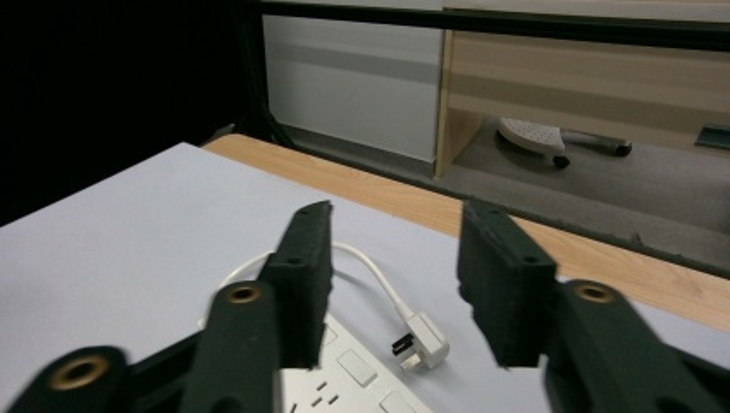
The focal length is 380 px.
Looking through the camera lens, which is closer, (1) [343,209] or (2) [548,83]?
(1) [343,209]

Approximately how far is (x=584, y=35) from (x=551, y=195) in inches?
32.12

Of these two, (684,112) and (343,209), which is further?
(684,112)

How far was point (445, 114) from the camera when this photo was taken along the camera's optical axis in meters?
1.495

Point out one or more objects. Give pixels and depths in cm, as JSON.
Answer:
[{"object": "plug", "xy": [422, 339], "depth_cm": 27.0}]

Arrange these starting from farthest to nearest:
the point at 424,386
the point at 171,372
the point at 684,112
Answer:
the point at 684,112 → the point at 424,386 → the point at 171,372

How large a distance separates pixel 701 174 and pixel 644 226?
554mm

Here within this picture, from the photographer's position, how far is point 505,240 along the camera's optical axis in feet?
0.251

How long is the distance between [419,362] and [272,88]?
184.4 cm

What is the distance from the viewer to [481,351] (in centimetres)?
29.8

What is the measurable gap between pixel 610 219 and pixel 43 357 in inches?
63.52

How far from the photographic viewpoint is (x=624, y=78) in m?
1.139

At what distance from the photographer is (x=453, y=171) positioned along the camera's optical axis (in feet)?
5.633

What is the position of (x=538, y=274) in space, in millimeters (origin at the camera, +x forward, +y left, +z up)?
(68, -32, -12)

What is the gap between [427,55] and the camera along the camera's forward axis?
1404 mm

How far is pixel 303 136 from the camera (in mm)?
1942

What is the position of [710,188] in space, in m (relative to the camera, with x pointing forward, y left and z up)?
(1.530, -1.423, 0.073)

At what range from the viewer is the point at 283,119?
6.453 feet
